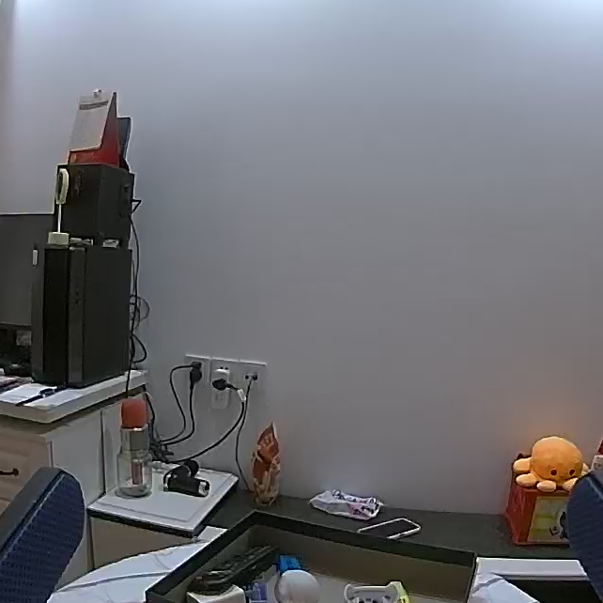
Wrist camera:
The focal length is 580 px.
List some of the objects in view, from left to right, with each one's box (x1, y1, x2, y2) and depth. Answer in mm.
1. black computer tower: [31, 235, 131, 387]; 1397 mm
2. glass bottle: [116, 397, 152, 498]; 1448 mm
3. red box: [504, 482, 570, 545]; 1355 mm
4. orange plush toy: [513, 436, 586, 493]; 1356 mm

